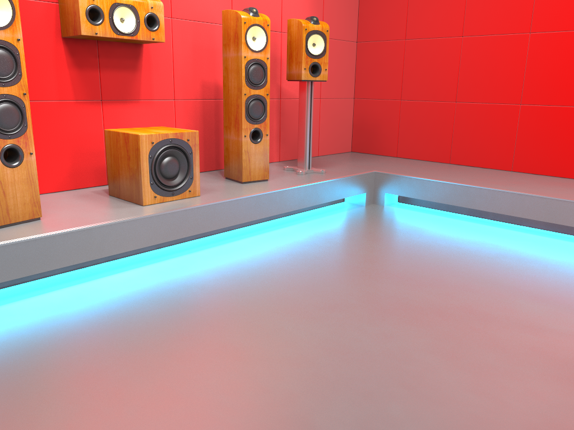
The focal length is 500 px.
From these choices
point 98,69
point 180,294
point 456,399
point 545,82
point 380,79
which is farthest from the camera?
point 380,79

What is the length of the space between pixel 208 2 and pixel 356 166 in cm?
161

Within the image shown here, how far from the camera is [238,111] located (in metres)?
3.04

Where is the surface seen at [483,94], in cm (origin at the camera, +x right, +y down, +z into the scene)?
(152, -93, 384)

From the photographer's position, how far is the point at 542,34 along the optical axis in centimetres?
349

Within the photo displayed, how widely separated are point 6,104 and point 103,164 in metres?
0.95

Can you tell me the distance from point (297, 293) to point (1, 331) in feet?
3.64

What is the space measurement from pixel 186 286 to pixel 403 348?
0.96m

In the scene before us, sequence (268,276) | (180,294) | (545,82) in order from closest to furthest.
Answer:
(180,294), (268,276), (545,82)

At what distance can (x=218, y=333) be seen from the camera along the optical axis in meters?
1.75

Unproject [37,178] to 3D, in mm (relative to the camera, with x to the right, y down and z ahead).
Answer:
(-1096, -159, 2182)

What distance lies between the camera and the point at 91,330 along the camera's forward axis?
1762 mm

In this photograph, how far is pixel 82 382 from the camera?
1.45m

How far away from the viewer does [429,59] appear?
4.09m

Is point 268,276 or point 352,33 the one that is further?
point 352,33

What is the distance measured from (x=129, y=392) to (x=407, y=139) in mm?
3504

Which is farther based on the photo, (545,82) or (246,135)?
(545,82)

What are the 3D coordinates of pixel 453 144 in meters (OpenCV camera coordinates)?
(1.37, -0.58, 4.07)

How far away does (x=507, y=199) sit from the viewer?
3.07 metres

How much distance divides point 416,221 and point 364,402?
205 cm

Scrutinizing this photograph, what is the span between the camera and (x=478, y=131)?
154 inches

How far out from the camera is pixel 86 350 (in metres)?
1.63

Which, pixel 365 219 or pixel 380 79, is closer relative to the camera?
pixel 365 219
